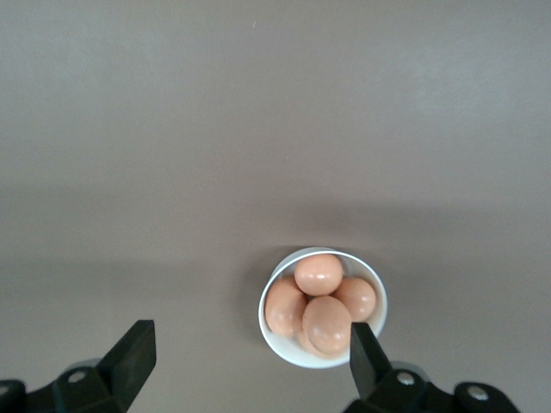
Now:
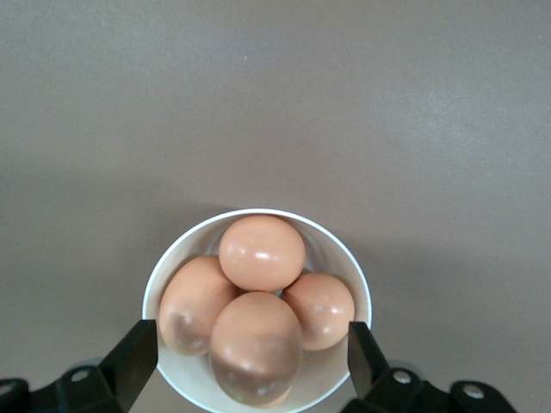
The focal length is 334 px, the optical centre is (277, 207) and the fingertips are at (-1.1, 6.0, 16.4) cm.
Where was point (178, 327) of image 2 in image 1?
[280, 322]
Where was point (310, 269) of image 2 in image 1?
[346, 275]
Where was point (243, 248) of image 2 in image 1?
[310, 274]
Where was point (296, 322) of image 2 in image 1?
[345, 309]
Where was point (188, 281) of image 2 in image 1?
[280, 296]
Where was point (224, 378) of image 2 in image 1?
[317, 343]
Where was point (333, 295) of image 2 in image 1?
[363, 290]
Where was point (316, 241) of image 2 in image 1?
[347, 260]
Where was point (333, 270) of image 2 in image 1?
[359, 275]
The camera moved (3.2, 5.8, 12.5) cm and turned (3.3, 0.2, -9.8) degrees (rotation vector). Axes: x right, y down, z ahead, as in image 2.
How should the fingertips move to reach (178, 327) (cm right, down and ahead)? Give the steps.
In image 1: (280, 322)
Lens distortion: small
Corrected for the turn = (280, 322) rotated by (-3.3, -0.2, 9.8) degrees = (257, 343)
Disparity in x = 257 - 178 = 79 px
Pixels from centre = 257 - 277 = -20 px
Depth = (focal length * move right - pixels from centre * move ahead) / disparity = (334 * 3.2 - (-20) * 12.5) / 79 = (1068.8 - (-250)) / 79 = 1318.8 / 79 = 16.7 cm
Right of the camera = (x - centre x) * depth / focal length = (178 - 277) * 16.7 / 334 = -5.0 cm
Down from the camera = (y - centre y) * depth / focal length = (327 - 207) * 16.7 / 334 = 6.0 cm
From the fingertips = (right, down, depth) - fingertips = (-5.0, 6.0, 16.7) - (-1.1, 6.0, 16.4) = (-3.9, 0.0, 0.3) cm
Would the fingertips close on that exact spot? maybe
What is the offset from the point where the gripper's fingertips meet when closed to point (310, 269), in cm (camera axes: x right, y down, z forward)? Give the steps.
In image 1: (346, 275)
Lens distortion: small
Corrected for the turn = (346, 275) rotated by (-3.3, -0.2, 9.8) degrees = (331, 306)
Disparity in y = 306 - 269 = 37 px
Pixels from centre = 306 - 207 = 99 px
Depth = (focal length * move down - pixels from centre * move ahead) / disparity = (334 * 5.8 - 99 * 12.5) / 37 = (1937.2 - 1237.5) / 37 = 699.7 / 37 = 18.9 cm
Right of the camera = (x - centre x) * depth / focal length = (310 - 277) * 18.9 / 334 = 1.9 cm
Down from the camera = (y - centre y) * depth / focal length = (269 - 207) * 18.9 / 334 = 3.5 cm
From the fingertips = (right, down, depth) - fingertips = (1.9, 3.5, 18.9) - (-1.1, 6.0, 16.4) = (3.0, -2.5, 2.5) cm
Would the fingertips close on that exact spot? no
